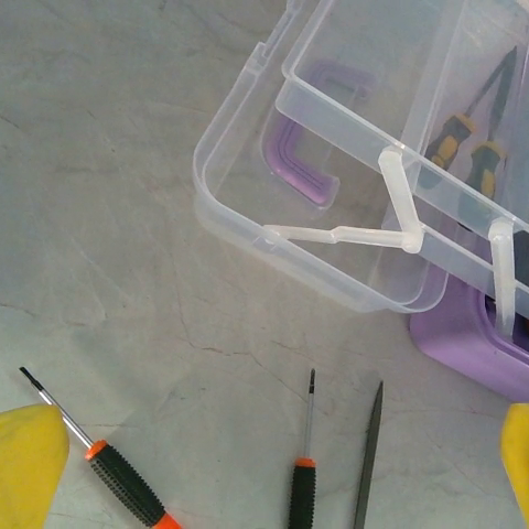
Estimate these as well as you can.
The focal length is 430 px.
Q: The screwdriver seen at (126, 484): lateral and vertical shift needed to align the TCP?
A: left: 7.2 cm, then down: 10.6 cm
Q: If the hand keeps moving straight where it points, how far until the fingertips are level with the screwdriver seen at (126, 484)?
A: 6.7 cm
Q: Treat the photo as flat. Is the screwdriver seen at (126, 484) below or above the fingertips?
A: below
